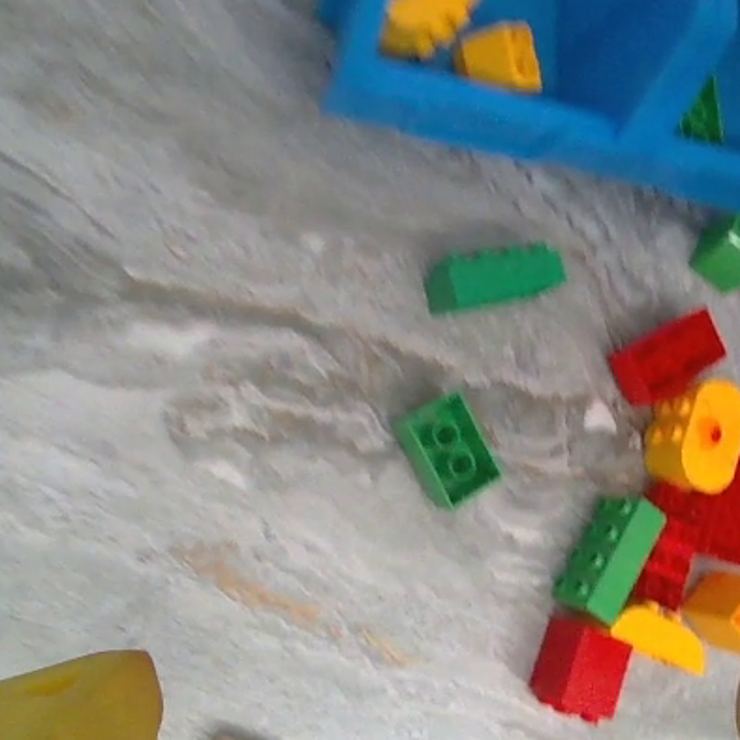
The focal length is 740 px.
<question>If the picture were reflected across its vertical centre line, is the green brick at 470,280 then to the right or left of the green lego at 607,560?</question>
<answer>right</answer>
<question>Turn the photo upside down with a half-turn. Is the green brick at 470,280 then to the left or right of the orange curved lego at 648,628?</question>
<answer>right</answer>
